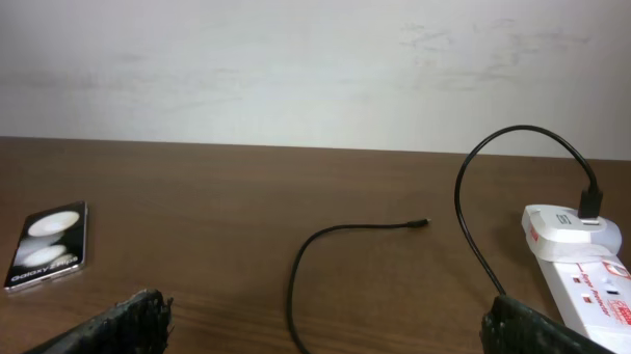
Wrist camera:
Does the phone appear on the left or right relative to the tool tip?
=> Left.
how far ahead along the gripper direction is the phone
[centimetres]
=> The phone: 24.4 cm.
